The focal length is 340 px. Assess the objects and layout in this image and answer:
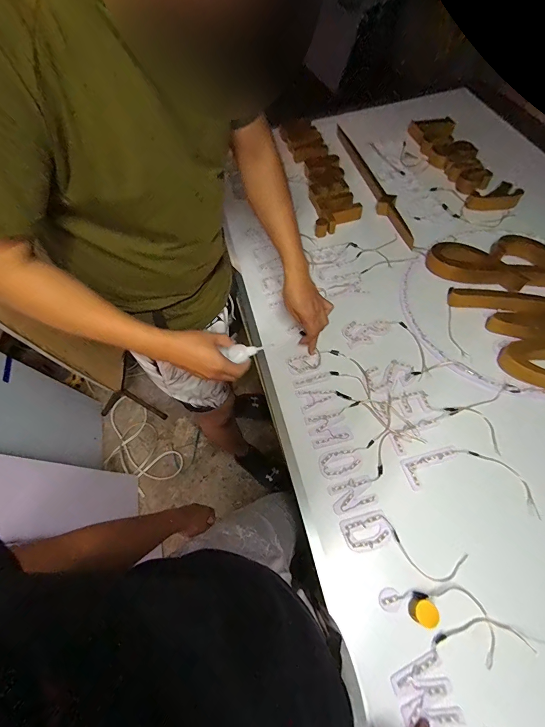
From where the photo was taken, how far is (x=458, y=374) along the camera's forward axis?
71.9 centimetres

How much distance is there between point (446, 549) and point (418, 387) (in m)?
0.299

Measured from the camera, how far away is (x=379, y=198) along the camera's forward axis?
1.015 metres

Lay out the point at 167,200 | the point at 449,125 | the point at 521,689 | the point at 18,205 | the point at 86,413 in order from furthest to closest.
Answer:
the point at 86,413 → the point at 449,125 → the point at 521,689 → the point at 167,200 → the point at 18,205

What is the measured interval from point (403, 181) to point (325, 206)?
0.286 m

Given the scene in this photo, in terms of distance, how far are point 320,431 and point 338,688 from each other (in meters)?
0.393

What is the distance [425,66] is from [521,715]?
1707 mm

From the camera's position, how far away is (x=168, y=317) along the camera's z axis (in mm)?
703

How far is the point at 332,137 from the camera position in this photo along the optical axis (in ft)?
3.766

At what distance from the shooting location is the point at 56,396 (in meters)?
1.352

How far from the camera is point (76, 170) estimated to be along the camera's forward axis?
400mm

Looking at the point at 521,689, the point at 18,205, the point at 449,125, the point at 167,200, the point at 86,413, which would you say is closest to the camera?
the point at 18,205

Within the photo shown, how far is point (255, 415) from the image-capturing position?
4.924ft

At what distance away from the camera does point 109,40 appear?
0.360m

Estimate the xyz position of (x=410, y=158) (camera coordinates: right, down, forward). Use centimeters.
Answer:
(45.2, -67.3, 111.2)

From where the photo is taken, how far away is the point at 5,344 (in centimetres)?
151.4

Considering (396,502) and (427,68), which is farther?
(427,68)

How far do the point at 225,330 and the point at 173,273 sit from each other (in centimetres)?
25.3

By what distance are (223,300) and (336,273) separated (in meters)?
0.311

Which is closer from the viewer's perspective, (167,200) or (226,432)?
(167,200)

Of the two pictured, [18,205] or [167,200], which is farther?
[167,200]

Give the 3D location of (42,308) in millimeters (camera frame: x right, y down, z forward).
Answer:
(-314, -75, 463)

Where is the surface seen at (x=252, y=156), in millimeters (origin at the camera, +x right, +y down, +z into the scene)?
(-35, -361, 592)
